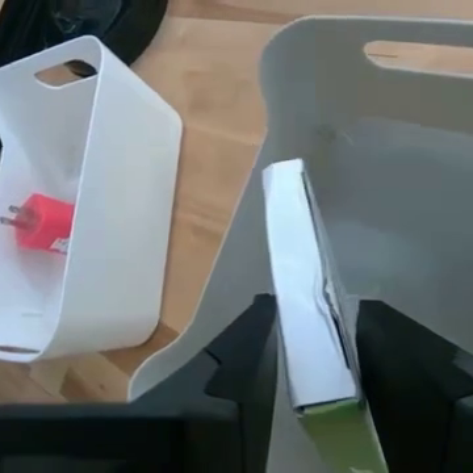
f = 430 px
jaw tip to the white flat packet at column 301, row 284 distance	13 millimeters
